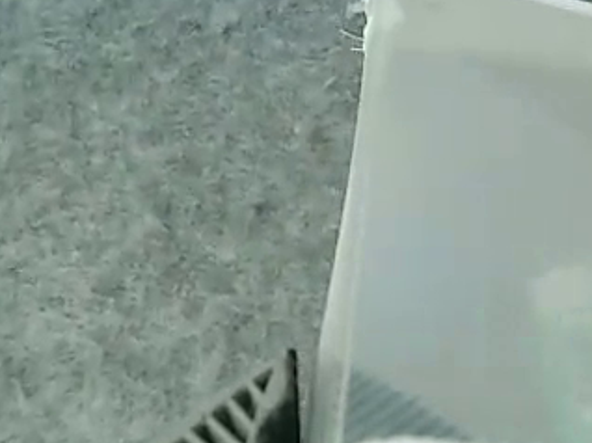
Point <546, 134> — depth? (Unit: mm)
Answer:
Roughly 192 mm.
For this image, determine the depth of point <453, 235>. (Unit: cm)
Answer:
The camera is 18.4 cm from point <453, 235>.
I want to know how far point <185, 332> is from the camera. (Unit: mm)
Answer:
234 mm or so.
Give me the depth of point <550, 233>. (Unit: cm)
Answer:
Maybe 18.2 cm.
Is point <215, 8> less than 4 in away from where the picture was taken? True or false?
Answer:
false
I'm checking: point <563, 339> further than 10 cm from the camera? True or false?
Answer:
true
